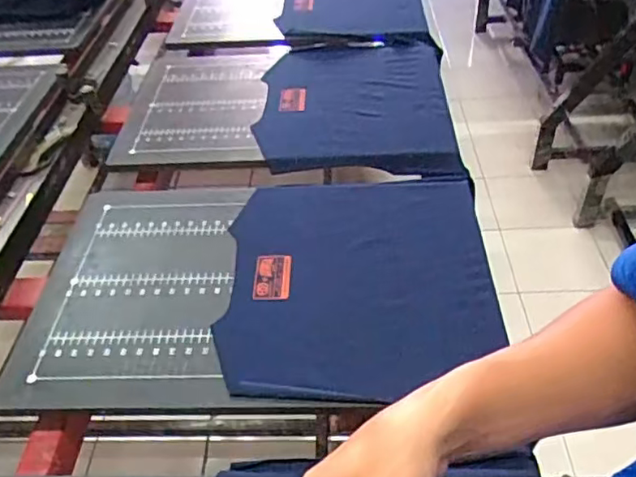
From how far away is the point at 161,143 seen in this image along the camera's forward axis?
1.110 metres

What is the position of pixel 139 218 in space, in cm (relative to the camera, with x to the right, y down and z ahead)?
(-27.9, -3.1, 94.3)

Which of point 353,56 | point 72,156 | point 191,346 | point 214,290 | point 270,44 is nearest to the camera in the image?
point 191,346

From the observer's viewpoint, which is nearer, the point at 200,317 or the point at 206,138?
the point at 200,317

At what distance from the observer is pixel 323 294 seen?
795mm

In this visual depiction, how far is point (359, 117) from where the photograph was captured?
1.158m

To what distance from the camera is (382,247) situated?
854mm

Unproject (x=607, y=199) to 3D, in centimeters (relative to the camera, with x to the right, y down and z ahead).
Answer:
(105.9, -14.4, 220.8)

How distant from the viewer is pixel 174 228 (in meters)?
0.920

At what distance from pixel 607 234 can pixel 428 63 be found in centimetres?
127.8

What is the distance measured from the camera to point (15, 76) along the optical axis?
53.25 inches

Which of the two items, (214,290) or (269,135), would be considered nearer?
(214,290)

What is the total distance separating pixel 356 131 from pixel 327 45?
36.0 centimetres

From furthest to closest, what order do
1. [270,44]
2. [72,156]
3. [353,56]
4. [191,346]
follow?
[270,44] > [353,56] > [72,156] > [191,346]

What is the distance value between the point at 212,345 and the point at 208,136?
0.507 metres

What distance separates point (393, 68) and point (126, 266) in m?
0.717

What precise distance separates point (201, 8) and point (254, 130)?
66.7 cm

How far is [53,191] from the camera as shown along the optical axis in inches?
42.10

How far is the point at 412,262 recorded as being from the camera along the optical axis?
0.834m

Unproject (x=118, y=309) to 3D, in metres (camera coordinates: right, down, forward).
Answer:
(-0.263, 0.094, 0.792)

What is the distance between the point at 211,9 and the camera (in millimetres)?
1618

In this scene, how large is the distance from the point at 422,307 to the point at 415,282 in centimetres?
4.1

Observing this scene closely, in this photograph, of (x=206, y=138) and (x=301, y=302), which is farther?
(x=206, y=138)
